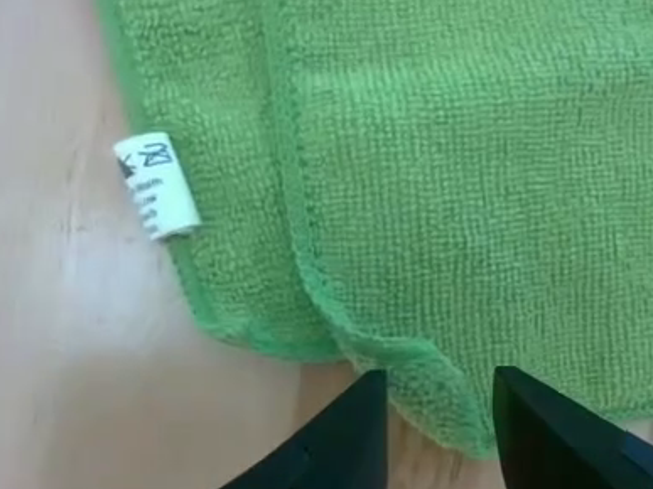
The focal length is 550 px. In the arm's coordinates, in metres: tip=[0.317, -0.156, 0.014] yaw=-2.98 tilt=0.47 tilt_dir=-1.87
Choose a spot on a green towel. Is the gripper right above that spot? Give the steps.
Green towel: at (576, 182)
Going straight down, the gripper lands at: (432, 390)
Error right in the picture ≈ 0.038 m
Error up in the picture ≈ 0.047 m
Picture right, in the arm's axes = (cos(yaw), sin(yaw)) = (cos(-2.98), sin(-2.98)) = (-0.987, -0.161)
Picture up, in the arm's axes = (-sin(yaw), cos(yaw)) = (0.161, -0.987)
Move = error right × picture right + error up × picture up = 0.038 × (-0.987, -0.161) + 0.047 × (0.161, -0.987) = (-0.030, -0.053) m
New position = tip + move = (0.317, -0.156) + (-0.030, -0.053) = (0.287, -0.209) m
Length of the move = √((-0.030)² + (-0.053)²) = 0.061 m
Lined up (within 0.02 m)? 0.061 ≥ 0.02, so no
